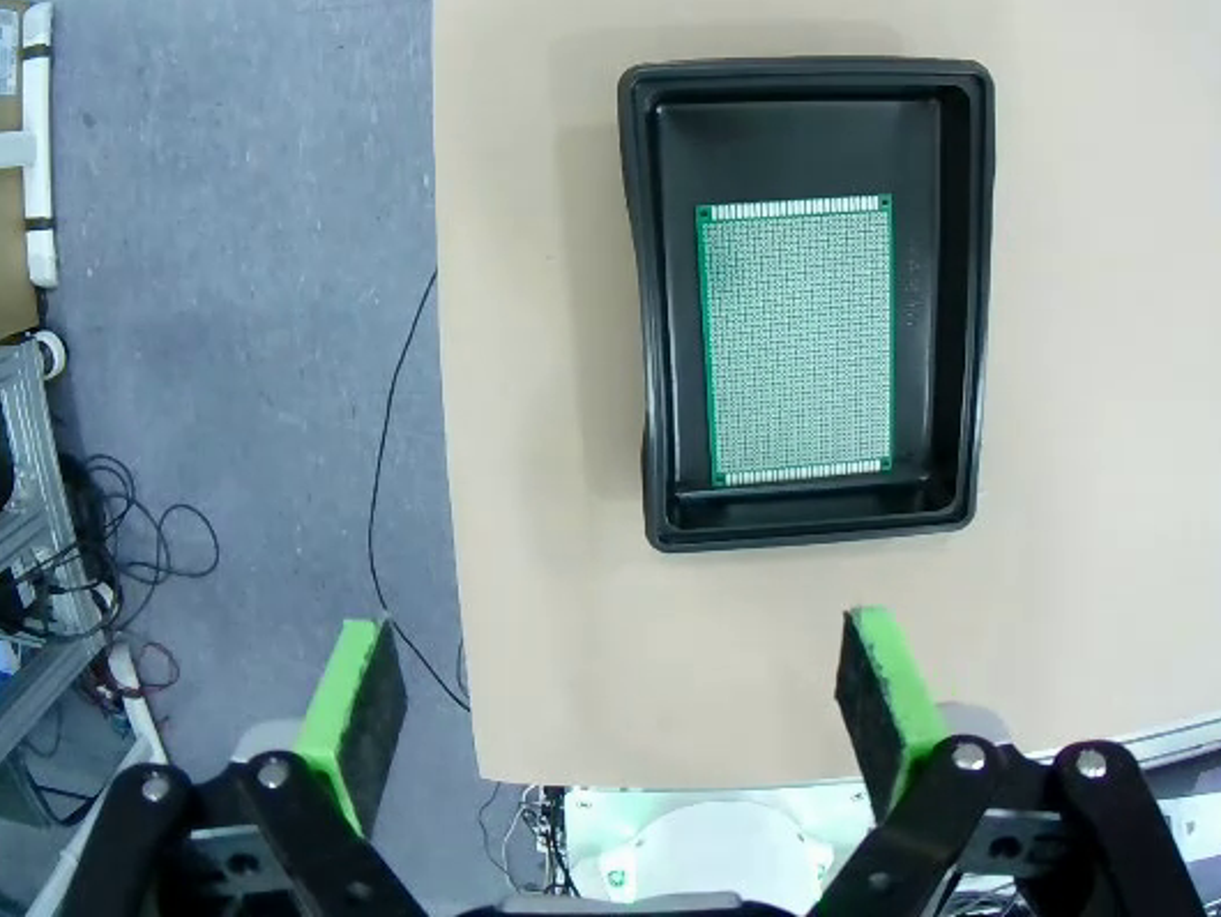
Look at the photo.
Q1. Turning the photo upside down by flipping it top to bottom, on which side would the perforated green board at <795, 270> appear, left or right? Return JSON.
A1. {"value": "right"}

Q2. Does the perforated green board at <795, 270> come before or after the image centre in a right-to-left scan? Return JSON.
A2. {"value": "before"}

